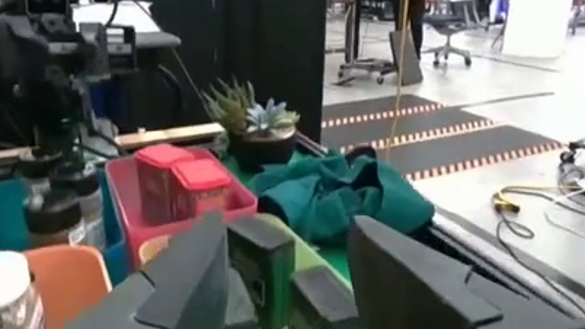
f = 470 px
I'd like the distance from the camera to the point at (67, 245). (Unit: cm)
35.2 cm

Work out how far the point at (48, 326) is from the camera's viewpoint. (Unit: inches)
14.0 in

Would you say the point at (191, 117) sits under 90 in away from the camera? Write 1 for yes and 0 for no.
1

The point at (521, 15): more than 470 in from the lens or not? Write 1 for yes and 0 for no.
0

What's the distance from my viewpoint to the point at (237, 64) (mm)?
2198 mm

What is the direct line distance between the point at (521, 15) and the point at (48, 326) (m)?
5.880 m

